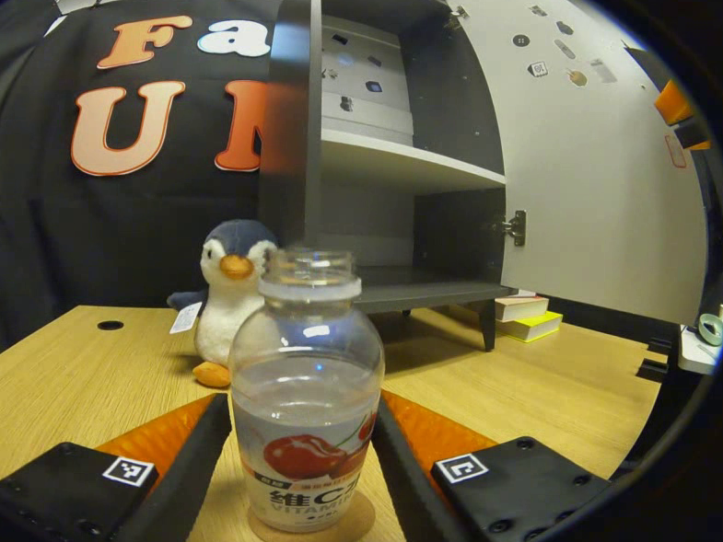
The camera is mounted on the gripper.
> Farther one, the spot at pixel (395,422) or the spot at pixel (165,243)?
spot at pixel (165,243)
> Give me the direct distance from the spot at pixel (165,243) to the bottle near (306,407). In inches, please. Just the number.
26.8
> Judging from the image, how far is the spot at pixel (462,146) from the spot at pixel (518,357) (inches)? Just the number.
19.3
> I need to know which of the spot at pixel (518,357) and the spot at pixel (337,105) is farther from the camera.
spot at pixel (337,105)
> Estimate the distance between the camera and the bottle near (306,407). In inches, please. Just the number.
3.8
